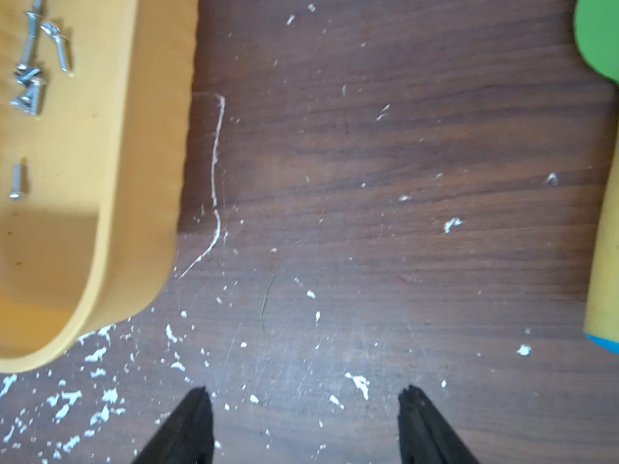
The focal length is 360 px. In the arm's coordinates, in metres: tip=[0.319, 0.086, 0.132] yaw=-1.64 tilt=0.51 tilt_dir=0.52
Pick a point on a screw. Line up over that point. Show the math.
Screw: at (51, 30)
Going straight down, the gripper lands at: (364, 291)
Offset right in the picture ≈ -0.214 m
Offset up in the picture ≈ 0.160 m
Picture right, in the arm's axes = (cos(yaw), sin(yaw)) = (cos(-1.64), sin(-1.64)) = (-0.069, -0.998)
Picture up, in the arm's axes = (-sin(yaw), cos(yaw)) = (0.998, -0.069)
Move = offset right × picture right + offset up × picture up = -0.214 × (-0.069, -0.998) + 0.160 × (0.998, -0.069) = (0.174, 0.203) m
Target = tip + move = (0.319, 0.086) + (0.174, 0.203) = (0.493, 0.289) m
Length of the move = √(0.174² + 0.203²) = 0.267 m
Lined up already (within 0.02 m)? 0.267 ≥ 0.02, so no
